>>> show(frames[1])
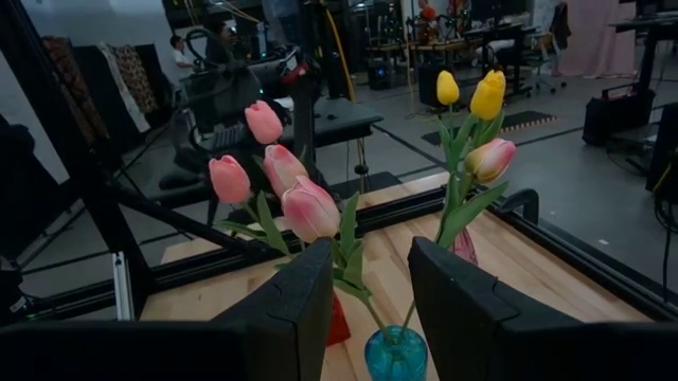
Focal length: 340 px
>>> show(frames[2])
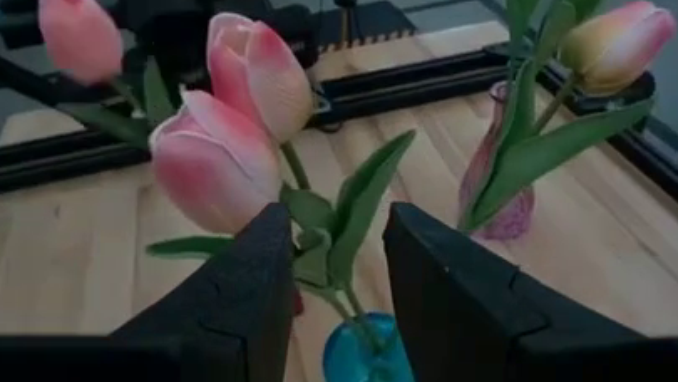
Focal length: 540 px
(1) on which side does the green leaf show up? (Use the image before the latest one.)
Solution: Right
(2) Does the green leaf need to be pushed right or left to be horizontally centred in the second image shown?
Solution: Right
